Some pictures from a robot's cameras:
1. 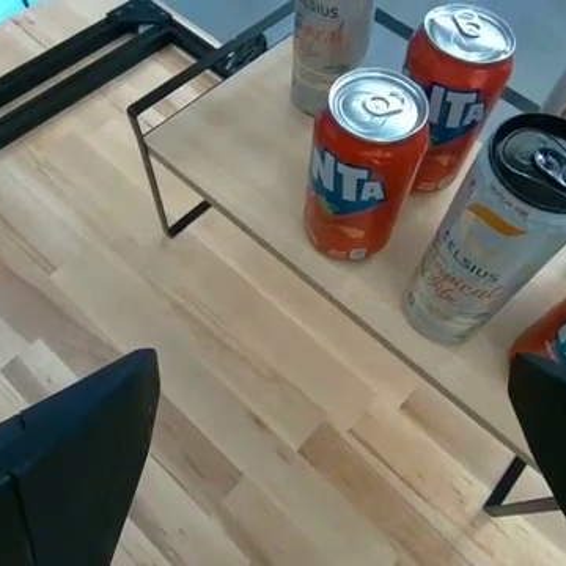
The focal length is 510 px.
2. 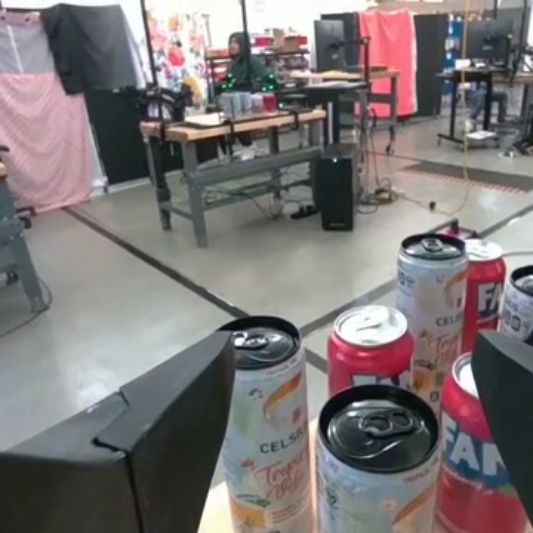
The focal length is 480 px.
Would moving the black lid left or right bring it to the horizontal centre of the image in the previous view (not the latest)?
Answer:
Left.
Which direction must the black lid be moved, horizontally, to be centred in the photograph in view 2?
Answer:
Left.
